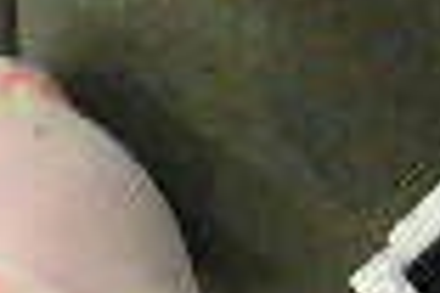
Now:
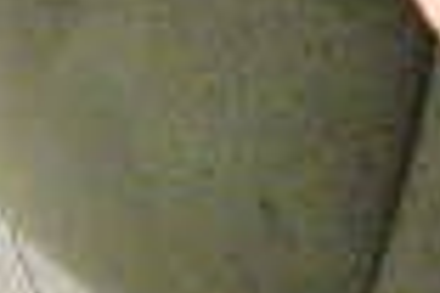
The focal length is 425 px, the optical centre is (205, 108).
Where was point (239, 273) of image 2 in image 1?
out of view
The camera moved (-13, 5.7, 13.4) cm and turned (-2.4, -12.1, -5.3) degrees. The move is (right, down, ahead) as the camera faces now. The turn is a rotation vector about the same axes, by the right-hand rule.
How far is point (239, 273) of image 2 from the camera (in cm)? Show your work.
In image 1: out of view, so can't triangulate
Estimated depth ≈ 18.4 cm
